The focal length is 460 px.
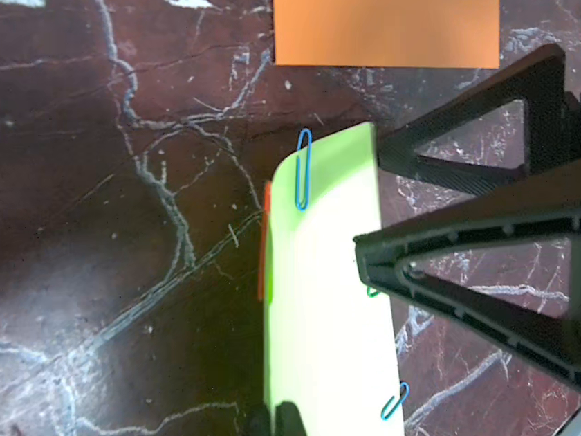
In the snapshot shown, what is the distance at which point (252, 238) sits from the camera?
0.595 feet

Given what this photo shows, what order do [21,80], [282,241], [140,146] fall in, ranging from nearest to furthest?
[21,80] → [140,146] → [282,241]

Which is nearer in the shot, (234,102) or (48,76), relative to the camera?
(48,76)

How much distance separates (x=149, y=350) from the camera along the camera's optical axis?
0.539ft

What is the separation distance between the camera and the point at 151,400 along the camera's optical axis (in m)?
0.168

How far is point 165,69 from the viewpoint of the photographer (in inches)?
5.89

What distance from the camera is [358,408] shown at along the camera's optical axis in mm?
214

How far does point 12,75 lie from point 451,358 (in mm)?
243

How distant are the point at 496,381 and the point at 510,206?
0.208 metres

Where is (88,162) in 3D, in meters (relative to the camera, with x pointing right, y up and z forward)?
(-0.063, 0.017, 0.141)

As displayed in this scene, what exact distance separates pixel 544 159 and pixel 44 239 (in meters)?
0.189

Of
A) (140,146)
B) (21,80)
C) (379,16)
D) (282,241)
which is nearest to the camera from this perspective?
(21,80)

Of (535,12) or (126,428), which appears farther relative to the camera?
(535,12)

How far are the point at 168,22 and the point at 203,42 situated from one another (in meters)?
0.014

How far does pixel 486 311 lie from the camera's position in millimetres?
145

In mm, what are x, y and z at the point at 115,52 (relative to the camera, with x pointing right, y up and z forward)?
(-55, 49, 140)

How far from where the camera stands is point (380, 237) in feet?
0.484

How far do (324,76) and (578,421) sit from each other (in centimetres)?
33.3

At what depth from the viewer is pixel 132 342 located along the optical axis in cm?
16.0

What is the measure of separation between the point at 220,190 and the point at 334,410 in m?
0.098

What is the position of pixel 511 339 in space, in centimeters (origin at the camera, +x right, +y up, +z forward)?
(6.3, -3.2, 14.2)

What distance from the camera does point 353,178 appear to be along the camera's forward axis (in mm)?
199

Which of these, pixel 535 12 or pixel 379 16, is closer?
pixel 379 16
